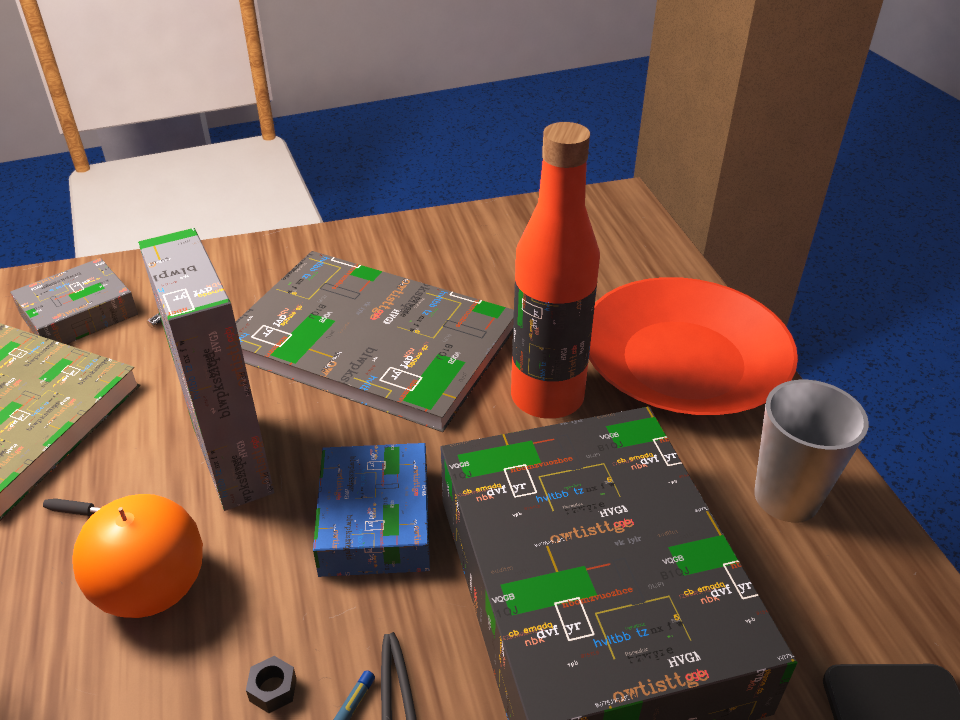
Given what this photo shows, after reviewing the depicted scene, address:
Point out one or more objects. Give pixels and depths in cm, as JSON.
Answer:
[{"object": "cup", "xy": [798, 463], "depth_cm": 58.5}, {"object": "nut", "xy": [266, 673], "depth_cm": 53.7}]

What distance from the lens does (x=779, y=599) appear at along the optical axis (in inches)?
23.02

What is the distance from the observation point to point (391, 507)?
60.3cm

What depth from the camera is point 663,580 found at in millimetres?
524

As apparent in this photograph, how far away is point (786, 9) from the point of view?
1.392 metres

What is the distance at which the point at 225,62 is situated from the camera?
179.2cm

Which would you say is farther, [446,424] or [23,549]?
[446,424]

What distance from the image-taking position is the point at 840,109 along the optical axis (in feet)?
5.069

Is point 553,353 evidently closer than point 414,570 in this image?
No

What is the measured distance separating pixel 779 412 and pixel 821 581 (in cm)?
11.6

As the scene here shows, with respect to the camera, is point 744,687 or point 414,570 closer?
point 744,687

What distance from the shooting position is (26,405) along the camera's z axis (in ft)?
2.257

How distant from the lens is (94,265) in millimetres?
817

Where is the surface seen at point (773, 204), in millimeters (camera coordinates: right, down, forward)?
(539, -285, 1644)

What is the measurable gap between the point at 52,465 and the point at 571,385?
1.293 ft

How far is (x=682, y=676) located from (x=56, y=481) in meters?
0.463

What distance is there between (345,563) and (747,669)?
10.13 inches

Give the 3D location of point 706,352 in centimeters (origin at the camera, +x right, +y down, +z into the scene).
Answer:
(19.3, -0.6, 76.3)
